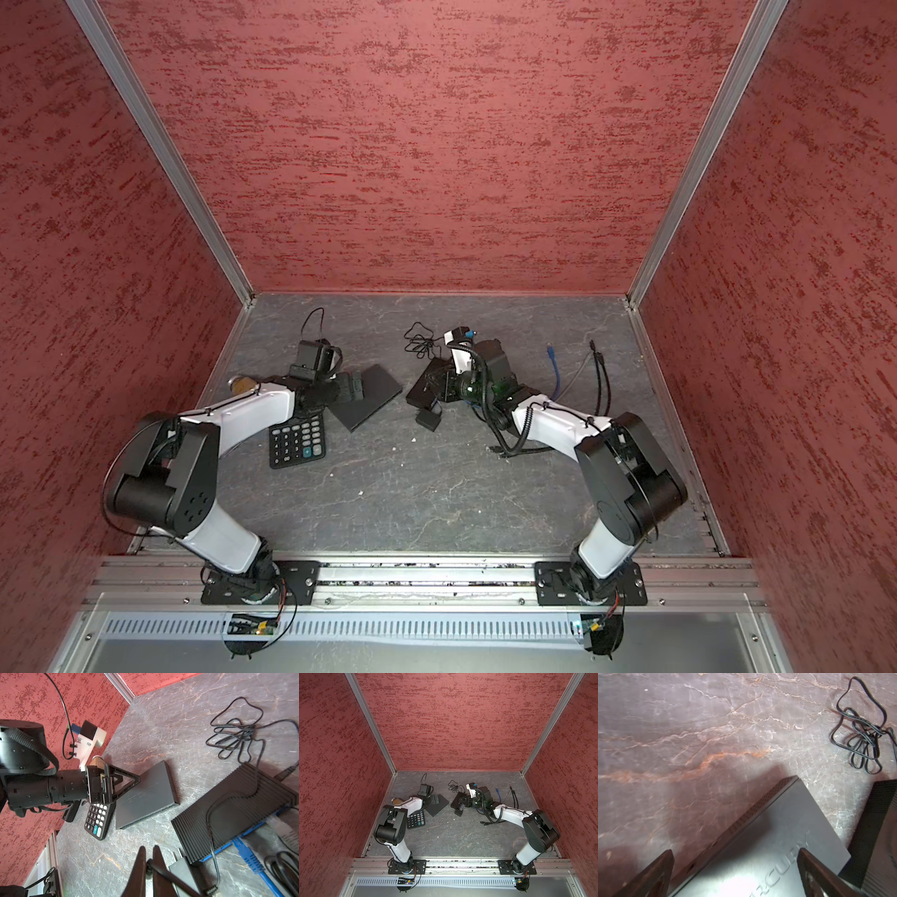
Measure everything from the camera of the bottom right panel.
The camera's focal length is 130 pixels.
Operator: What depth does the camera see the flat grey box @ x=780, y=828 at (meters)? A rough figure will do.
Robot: Its depth is about 0.13 m.
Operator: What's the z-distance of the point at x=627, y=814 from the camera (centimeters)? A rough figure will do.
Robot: About 11 cm.
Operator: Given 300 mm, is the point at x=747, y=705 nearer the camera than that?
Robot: yes
